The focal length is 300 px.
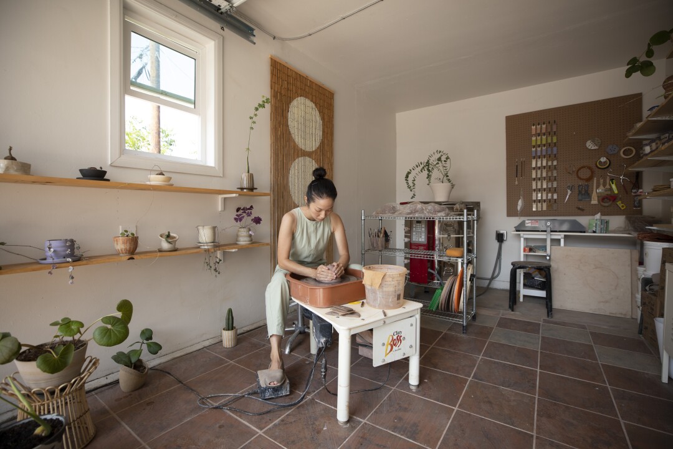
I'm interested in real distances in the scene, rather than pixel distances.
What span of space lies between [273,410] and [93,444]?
0.80m

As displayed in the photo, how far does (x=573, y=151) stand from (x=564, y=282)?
1.68 meters

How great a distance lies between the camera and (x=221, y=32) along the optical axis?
2422 millimetres

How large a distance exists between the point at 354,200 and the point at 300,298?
253 centimetres

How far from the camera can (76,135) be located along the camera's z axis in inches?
67.4

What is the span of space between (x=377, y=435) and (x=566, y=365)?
5.00ft

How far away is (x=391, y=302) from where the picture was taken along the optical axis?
1.59m

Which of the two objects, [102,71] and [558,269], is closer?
[102,71]

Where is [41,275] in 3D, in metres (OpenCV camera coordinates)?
(-1.58, 0.27, 1.62)

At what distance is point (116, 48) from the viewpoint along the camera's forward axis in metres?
1.84

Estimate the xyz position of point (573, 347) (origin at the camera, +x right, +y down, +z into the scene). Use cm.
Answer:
(184, 96, 235)

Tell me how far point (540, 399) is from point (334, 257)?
241 cm

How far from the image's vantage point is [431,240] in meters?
3.62

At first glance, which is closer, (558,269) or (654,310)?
(654,310)

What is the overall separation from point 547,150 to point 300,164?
3.24 metres

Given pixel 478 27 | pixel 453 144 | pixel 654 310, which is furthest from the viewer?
pixel 453 144

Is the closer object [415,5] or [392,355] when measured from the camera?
[392,355]

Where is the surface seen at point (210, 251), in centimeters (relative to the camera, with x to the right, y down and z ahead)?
(-90, 19, 217)

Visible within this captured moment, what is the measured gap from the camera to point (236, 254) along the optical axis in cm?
258

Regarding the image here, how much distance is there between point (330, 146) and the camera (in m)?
3.59

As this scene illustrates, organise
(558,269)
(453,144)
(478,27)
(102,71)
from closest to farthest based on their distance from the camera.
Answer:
1. (102,71)
2. (478,27)
3. (558,269)
4. (453,144)

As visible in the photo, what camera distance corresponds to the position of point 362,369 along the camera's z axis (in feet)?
6.68

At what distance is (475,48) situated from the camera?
3.12m
